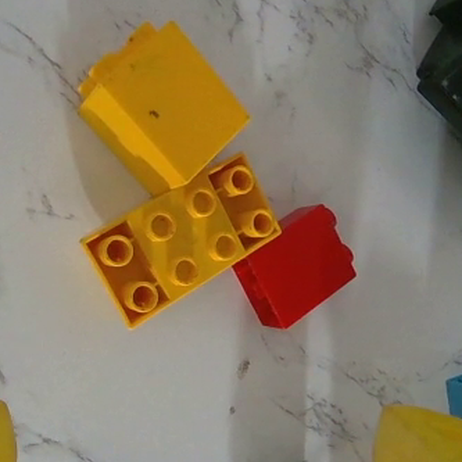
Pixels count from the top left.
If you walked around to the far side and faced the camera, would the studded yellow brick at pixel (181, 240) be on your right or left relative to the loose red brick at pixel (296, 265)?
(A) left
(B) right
B
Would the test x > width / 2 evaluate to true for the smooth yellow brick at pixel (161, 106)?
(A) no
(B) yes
A
